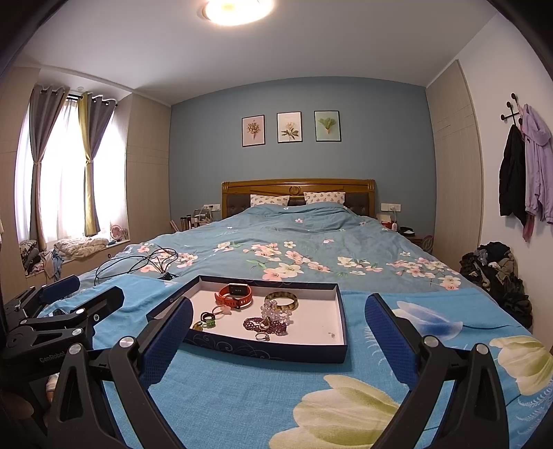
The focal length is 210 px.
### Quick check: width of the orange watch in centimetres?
7.2 cm.

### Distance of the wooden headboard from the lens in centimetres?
216.1 cm.

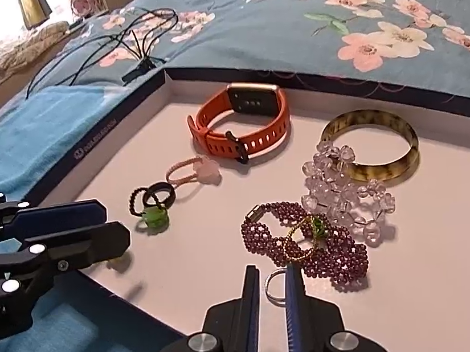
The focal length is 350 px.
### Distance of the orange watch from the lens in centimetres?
24.4 cm.

